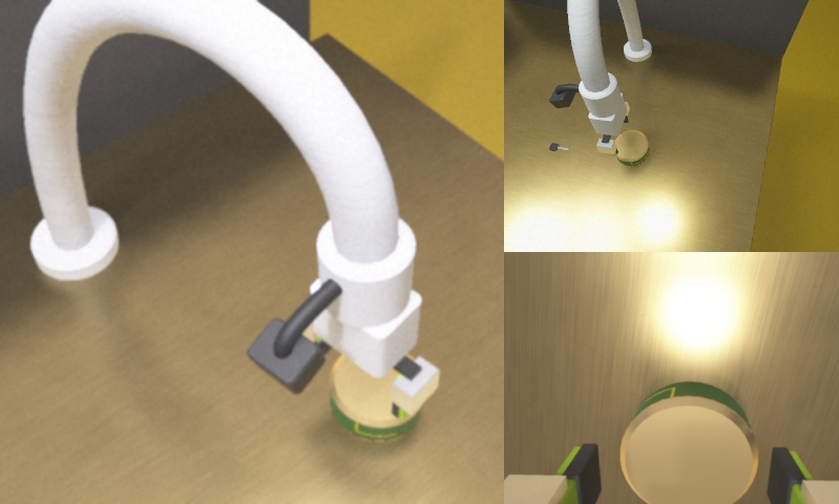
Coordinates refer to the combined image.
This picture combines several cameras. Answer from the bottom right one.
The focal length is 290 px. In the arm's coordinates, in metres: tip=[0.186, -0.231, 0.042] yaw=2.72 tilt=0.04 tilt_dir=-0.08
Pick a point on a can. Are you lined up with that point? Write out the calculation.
Can: pixel (689, 450)
Spot straight below the gripper: (688, 430)
Gap right in the picture ≈ 0.001 m
Gap up in the picture ≈ -0.013 m
Picture right, in the arm's axes = (cos(yaw), sin(yaw)) = (cos(2.72), sin(2.72)) = (-0.912, 0.409)
Picture up, in the arm's axes = (-sin(yaw), cos(yaw)) = (-0.409, -0.912)
Move = gap right × picture right + gap up × picture up = 0.001 × (-0.912, 0.409) + (-0.013) × (-0.409, -0.912) = (0.004, 0.012) m
Goal = tip + move = (0.186, -0.231) + (0.004, 0.012) = (0.190, -0.219) m
Length of the move = √(0.004² + 0.012²) = 0.013 m
Lined up (within 0.02 m)? 0.013 < 0.02, so yes
